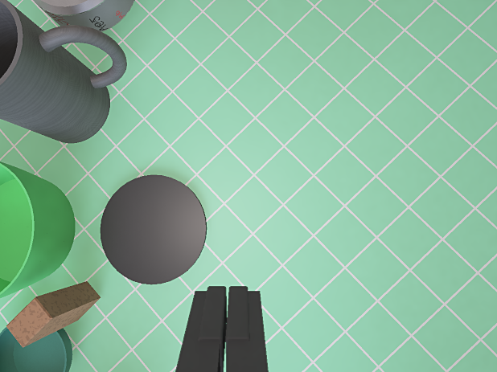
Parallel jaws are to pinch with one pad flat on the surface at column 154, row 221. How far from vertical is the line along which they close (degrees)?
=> 0
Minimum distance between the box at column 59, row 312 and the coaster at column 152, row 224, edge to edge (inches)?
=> 1
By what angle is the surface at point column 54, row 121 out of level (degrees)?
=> 90
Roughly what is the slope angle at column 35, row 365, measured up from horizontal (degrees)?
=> 0
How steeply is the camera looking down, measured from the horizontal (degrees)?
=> 82
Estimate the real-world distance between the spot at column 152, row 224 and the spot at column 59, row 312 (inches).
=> 3
